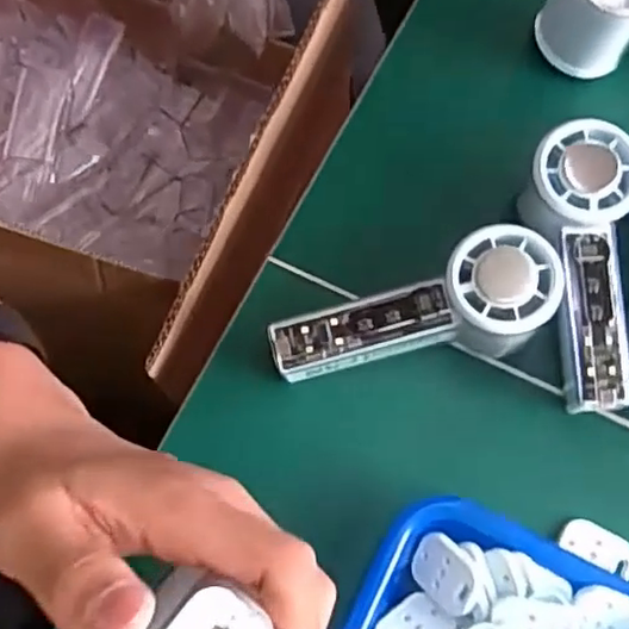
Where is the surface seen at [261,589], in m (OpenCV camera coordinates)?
(-0.016, 0.084, 0.226)

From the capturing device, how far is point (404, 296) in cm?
39.3

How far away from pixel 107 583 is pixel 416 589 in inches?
8.08

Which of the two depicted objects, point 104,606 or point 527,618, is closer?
point 104,606

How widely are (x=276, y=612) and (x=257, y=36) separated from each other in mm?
547

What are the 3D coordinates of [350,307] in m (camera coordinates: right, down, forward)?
(0.020, -0.003, 0.397)

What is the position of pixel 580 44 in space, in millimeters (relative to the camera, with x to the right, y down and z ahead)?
(161, -161, 448)

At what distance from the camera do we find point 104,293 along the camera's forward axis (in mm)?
480

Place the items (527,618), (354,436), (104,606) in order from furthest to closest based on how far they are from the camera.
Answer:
(354,436)
(527,618)
(104,606)

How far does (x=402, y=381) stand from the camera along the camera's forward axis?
444 millimetres

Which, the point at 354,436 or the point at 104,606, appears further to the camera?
the point at 354,436

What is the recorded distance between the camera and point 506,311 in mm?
371

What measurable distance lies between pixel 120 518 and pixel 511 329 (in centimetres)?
21.2

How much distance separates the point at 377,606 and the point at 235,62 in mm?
544

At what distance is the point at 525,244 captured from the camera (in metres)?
0.378

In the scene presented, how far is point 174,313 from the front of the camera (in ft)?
1.448

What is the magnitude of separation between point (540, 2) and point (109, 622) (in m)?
0.442

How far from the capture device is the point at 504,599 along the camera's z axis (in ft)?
1.129

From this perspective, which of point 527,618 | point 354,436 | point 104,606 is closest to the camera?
point 104,606

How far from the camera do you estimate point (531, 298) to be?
371 millimetres

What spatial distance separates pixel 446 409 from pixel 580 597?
0.443ft

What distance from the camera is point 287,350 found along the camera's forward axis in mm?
398
